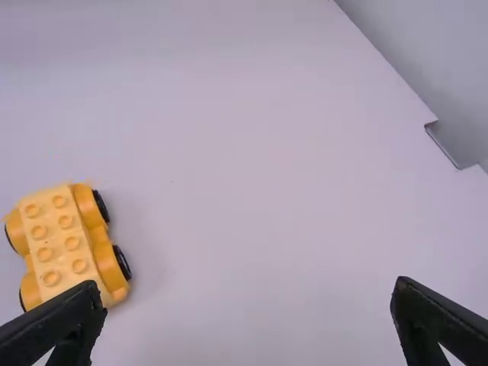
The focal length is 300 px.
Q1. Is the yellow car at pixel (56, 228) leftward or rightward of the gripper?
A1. Left.

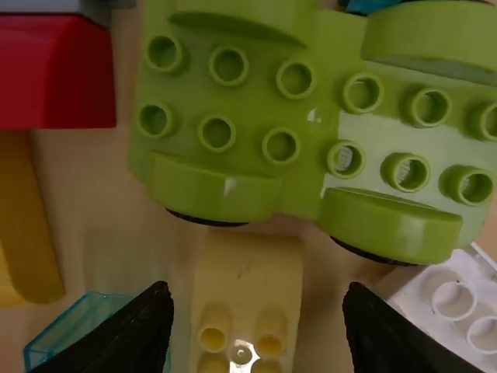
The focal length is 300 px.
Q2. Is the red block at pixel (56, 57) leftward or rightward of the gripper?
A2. Left.

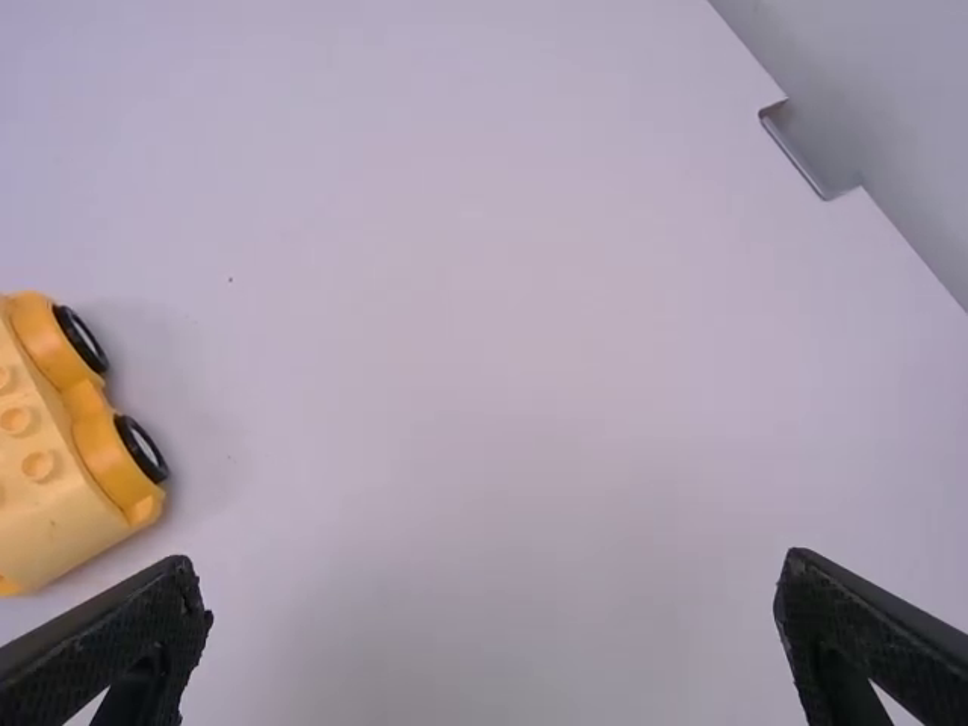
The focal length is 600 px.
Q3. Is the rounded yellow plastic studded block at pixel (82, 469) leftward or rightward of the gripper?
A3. Left.

